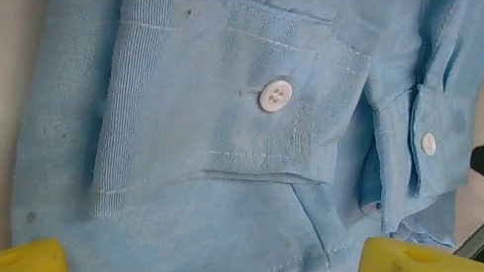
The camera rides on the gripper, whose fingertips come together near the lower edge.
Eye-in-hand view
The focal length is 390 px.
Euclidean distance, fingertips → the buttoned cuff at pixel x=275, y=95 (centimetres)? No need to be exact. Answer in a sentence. The buttoned cuff at pixel x=275, y=95 sits 5 centimetres from the gripper's fingertips.
